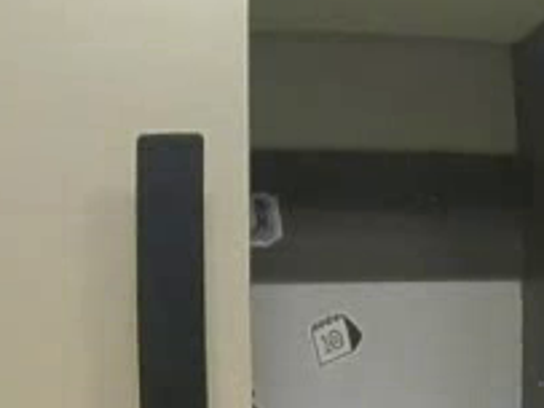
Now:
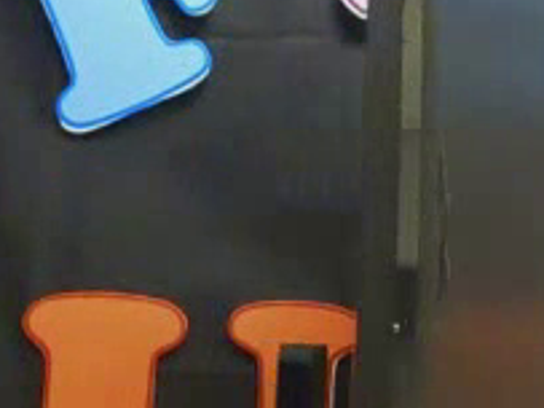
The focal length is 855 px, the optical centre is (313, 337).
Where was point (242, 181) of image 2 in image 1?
out of view
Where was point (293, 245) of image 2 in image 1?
out of view
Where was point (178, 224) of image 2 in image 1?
out of view
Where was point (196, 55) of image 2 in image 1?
out of view
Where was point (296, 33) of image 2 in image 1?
out of view
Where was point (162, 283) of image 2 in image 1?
out of view
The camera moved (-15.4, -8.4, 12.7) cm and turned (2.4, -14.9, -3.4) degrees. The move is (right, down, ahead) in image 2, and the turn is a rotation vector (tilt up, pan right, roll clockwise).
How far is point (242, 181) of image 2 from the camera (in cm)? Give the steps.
Match in image 1: out of view, so can't triangulate
Estimated depth: about 60.7 cm
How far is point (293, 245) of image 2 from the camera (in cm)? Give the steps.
Match in image 1: out of view, so can't triangulate
Estimated depth: about 60.6 cm
